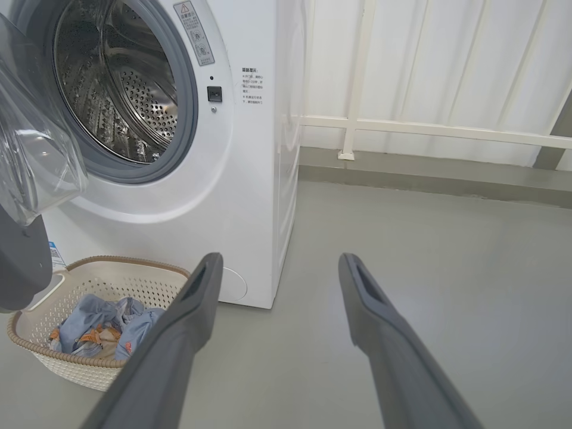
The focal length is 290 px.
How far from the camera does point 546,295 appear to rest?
73.6cm

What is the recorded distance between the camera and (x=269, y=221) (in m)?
0.508

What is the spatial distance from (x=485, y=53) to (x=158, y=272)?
1297 mm

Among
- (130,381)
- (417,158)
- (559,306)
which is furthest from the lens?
(417,158)

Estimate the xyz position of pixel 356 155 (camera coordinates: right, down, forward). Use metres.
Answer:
(0.314, -0.264, 1.354)

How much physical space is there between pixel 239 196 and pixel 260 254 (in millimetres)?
123

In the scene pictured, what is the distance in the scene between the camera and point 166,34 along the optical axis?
389 mm

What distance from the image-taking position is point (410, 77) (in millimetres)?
1159

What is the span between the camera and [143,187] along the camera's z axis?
1.759ft

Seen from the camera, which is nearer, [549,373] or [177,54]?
[177,54]

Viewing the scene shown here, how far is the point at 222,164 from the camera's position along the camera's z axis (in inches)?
18.48

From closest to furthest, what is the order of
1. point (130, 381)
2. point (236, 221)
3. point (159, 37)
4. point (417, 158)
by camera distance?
point (130, 381)
point (159, 37)
point (236, 221)
point (417, 158)

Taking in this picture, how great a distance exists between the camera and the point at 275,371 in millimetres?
541

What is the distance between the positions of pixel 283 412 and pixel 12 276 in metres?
0.430

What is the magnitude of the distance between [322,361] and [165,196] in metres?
0.423

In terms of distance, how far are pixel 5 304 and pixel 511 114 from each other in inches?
60.73

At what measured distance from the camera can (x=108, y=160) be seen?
1.774 ft

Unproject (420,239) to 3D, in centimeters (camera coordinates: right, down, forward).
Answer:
(40.8, 7.5, 92.8)

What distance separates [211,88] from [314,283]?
50.7cm

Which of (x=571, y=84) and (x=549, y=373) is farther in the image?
(x=571, y=84)

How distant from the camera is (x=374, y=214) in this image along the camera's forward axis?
1038 mm

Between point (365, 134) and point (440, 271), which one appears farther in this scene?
point (365, 134)

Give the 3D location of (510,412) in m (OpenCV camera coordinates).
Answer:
(0.375, 0.331, 0.499)
